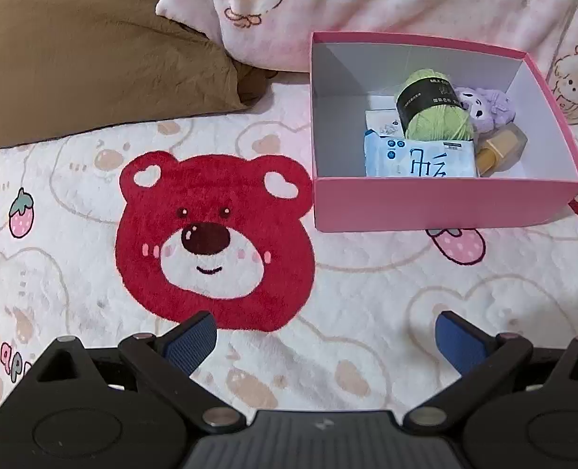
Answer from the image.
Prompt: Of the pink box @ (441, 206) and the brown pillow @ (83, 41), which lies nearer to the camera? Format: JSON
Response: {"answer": "pink box"}

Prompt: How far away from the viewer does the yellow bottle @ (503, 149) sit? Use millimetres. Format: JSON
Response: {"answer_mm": 353}

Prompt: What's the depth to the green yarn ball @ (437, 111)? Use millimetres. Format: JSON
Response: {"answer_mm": 343}

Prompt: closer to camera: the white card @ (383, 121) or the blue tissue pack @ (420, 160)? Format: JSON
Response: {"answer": "blue tissue pack"}

